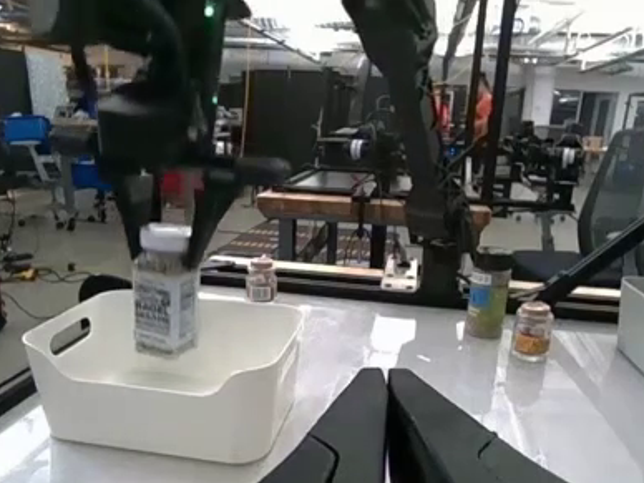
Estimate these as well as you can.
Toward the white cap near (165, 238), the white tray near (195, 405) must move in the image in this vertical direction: up.
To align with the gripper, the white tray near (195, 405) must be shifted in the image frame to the right.
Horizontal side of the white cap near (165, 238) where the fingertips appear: right
